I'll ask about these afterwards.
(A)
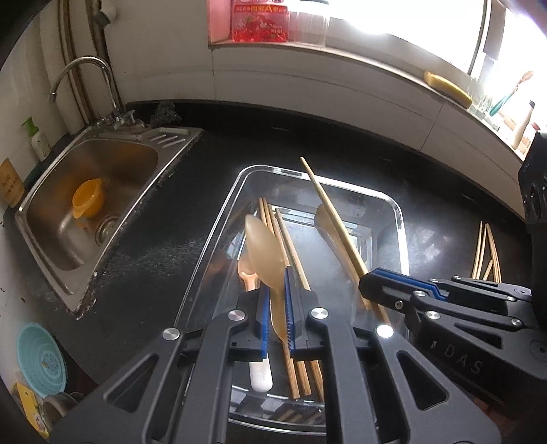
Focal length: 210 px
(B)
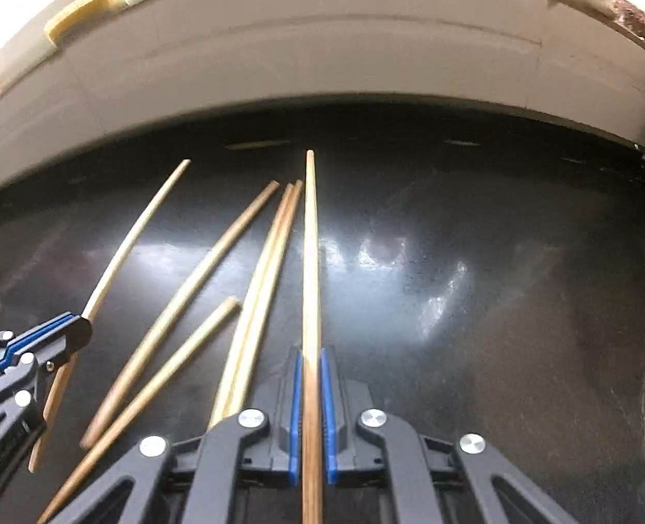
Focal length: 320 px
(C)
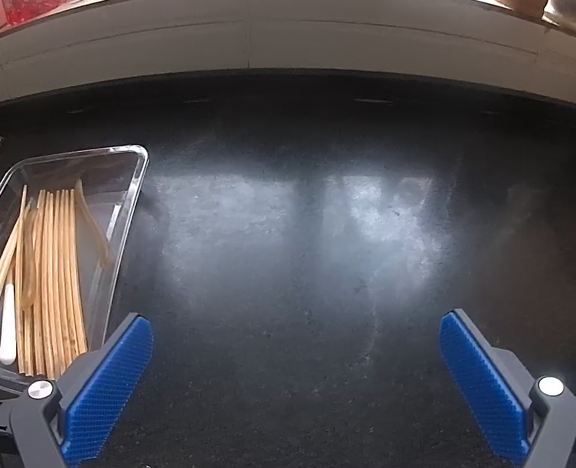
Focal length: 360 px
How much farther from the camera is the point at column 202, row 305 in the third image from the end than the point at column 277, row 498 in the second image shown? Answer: 0.055 metres.
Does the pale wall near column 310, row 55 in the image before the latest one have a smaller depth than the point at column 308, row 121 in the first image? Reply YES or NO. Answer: YES.
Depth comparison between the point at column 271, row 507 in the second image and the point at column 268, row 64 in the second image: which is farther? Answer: The point at column 268, row 64 in the second image.
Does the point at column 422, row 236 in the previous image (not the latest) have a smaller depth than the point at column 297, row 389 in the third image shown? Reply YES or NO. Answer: YES.
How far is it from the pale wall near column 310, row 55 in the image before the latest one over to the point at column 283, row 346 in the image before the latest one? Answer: Approx. 0.226 metres.
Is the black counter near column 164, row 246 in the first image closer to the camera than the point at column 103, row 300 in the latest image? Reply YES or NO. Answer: YES.
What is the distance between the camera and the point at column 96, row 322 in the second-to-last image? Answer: Approx. 0.191 metres.
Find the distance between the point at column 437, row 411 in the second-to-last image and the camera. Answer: Approx. 0.146 metres.
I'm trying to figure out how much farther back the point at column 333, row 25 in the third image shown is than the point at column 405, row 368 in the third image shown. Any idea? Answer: Approx. 0.149 metres.
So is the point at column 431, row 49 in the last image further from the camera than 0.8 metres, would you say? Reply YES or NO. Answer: NO.
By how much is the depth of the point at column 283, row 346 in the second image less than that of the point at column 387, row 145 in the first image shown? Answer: 0.170 metres.
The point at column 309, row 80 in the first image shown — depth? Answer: Approx. 0.306 metres.
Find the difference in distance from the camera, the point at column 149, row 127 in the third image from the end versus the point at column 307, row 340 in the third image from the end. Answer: Approx. 0.305 metres.
